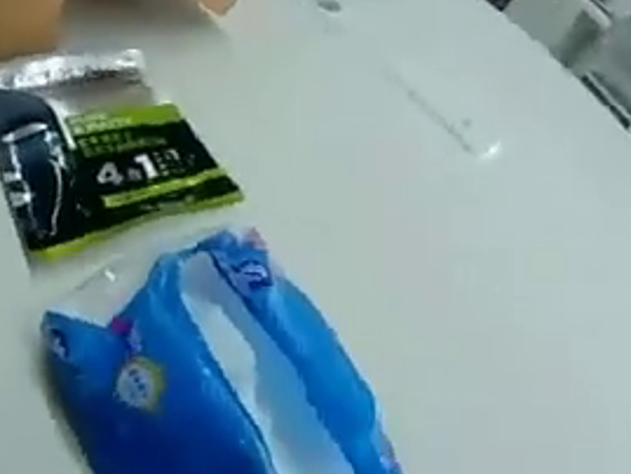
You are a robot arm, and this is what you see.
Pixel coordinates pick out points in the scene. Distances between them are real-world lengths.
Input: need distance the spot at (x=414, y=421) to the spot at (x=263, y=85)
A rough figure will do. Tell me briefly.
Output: ~26 cm
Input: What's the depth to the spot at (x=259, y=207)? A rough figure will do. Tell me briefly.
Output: Approximately 28 cm.
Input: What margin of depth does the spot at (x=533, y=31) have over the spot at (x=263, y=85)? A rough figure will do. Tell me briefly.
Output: Around 233 cm, I think.
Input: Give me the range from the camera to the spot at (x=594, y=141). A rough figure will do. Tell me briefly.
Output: It's about 64 cm away.
